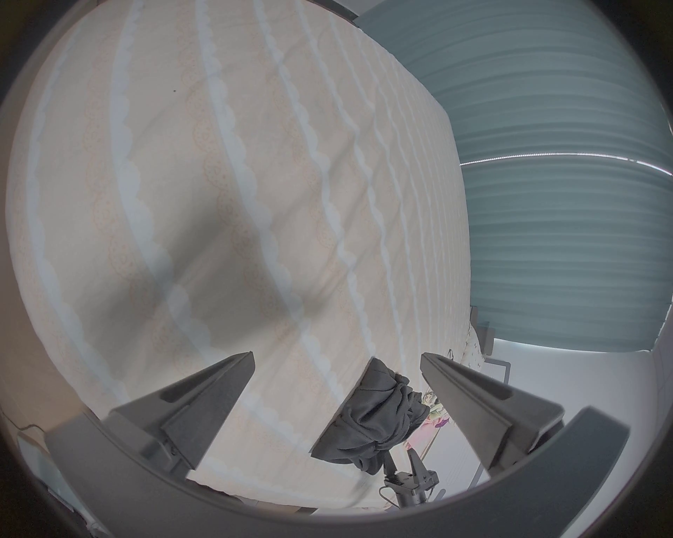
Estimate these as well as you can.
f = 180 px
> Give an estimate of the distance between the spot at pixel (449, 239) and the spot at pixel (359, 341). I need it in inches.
Estimated: 21.0in.
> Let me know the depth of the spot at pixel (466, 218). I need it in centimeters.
That's 95.6cm.
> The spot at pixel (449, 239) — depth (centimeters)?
About 56.3cm from the camera.
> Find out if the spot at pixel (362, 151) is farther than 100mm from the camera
Yes
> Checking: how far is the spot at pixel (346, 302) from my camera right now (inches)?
8.0in from the camera.
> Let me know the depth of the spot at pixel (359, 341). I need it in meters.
Roughly 0.226m from the viewpoint.
